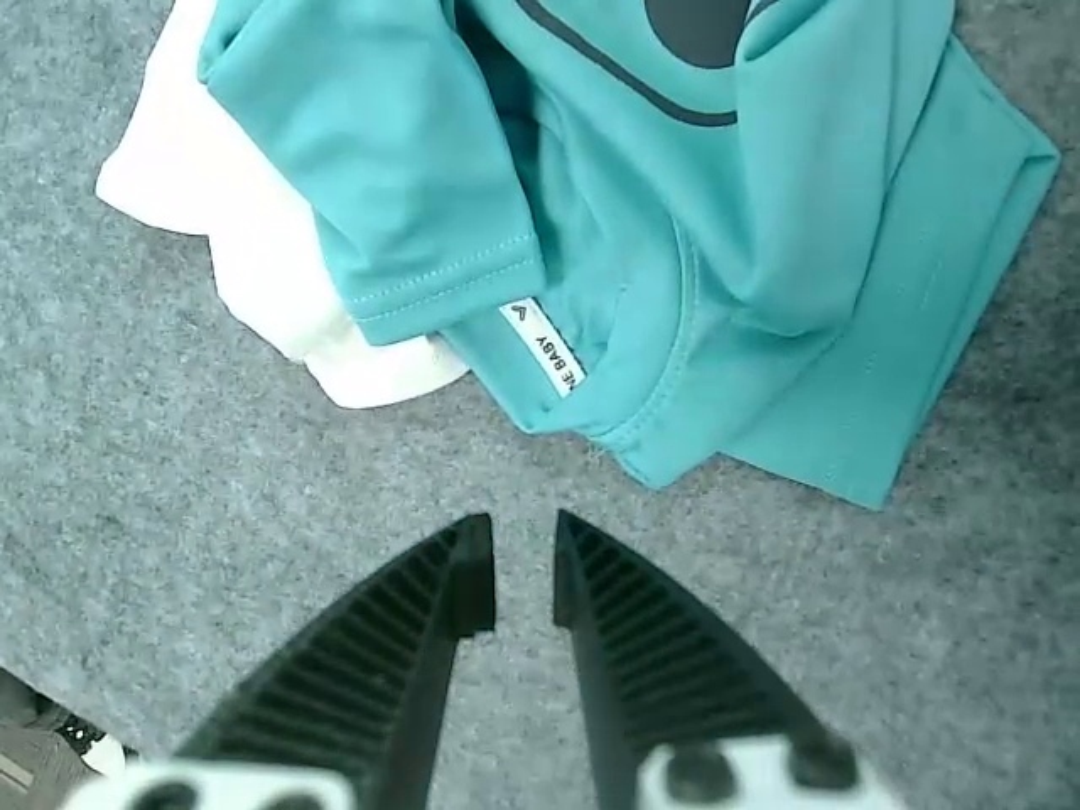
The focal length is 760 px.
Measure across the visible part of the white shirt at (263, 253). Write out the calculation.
Actual span ≈ 13.6 cm
Opposite edges: (143, 81), (370, 408)
Span in the image = √((370 - 143)² + (408 - 81)²) = 398 px
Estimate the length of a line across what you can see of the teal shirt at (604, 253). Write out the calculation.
Actual span ≈ 23.0 cm
Opposite edges: (211, 253), (1015, 253)
Span in the image = 1015 - 211 = 804 px
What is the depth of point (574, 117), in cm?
19.6
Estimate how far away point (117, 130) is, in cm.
26.8
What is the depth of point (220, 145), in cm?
22.7
